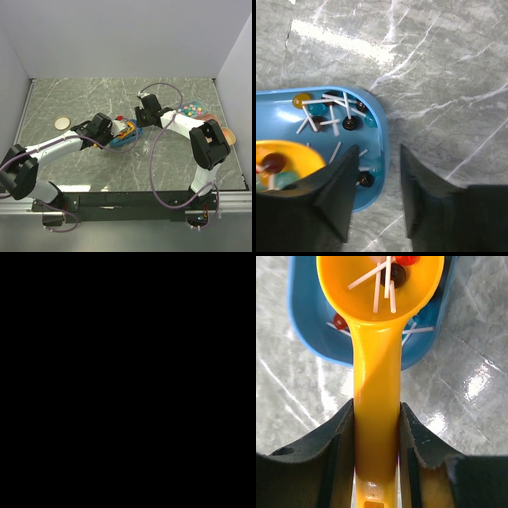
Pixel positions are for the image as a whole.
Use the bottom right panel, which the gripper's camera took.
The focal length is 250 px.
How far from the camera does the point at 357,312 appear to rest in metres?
0.12

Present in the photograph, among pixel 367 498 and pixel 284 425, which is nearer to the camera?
pixel 367 498

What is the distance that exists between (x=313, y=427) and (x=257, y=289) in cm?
13.5

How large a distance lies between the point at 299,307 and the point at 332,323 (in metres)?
0.03

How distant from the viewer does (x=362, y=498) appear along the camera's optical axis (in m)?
0.13

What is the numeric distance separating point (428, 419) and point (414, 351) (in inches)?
2.86

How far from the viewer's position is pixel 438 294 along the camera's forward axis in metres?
0.17

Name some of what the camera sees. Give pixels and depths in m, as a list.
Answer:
- blue tray (307, 318): 0.181 m
- yellow scoop (381, 292): 0.131 m

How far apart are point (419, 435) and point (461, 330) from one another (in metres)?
0.12

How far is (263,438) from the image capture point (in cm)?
26.5

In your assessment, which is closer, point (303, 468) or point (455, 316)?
point (303, 468)

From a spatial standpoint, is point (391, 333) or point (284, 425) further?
point (284, 425)

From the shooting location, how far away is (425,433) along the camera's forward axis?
9.6cm

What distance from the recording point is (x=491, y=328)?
18.0cm

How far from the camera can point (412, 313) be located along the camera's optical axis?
0.11 metres

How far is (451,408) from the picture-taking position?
0.675 feet

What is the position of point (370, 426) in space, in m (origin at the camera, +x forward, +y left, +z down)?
(0.123, 0.005, 0.022)

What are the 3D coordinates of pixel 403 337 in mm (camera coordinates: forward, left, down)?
(190, -17, -34)
